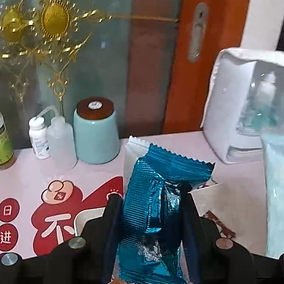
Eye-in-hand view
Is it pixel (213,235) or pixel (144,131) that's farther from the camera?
Pixel (144,131)

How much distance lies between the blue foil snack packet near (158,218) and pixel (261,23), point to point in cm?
65.6 cm

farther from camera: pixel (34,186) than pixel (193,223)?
Yes

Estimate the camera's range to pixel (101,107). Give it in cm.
49.6 cm

